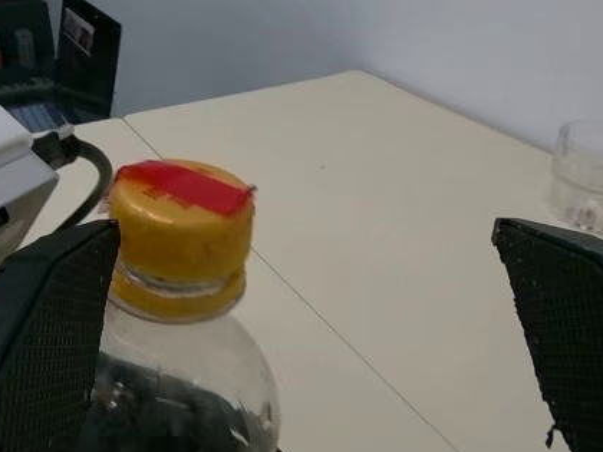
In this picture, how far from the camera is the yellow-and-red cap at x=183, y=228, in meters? Approx. 0.10 m.
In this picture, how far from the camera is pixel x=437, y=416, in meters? Approx. 0.34 m.
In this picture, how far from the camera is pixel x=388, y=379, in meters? Approx. 0.36 m.
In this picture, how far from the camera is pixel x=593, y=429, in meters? Approx. 0.08 m.
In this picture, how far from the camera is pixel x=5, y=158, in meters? Approx. 0.13 m.
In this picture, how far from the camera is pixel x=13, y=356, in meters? Approx. 0.06 m.
